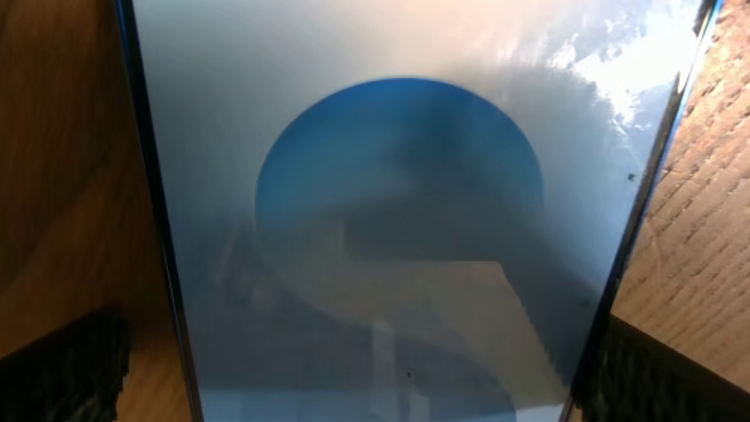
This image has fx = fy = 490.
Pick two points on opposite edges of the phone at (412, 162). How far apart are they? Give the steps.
True span ~ 8.6 cm
Edges: (146, 162), (660, 162)
Span in pixels = 660 - 146 = 514 px
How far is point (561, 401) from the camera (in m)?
0.103
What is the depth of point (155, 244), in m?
0.087
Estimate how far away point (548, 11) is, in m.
0.069
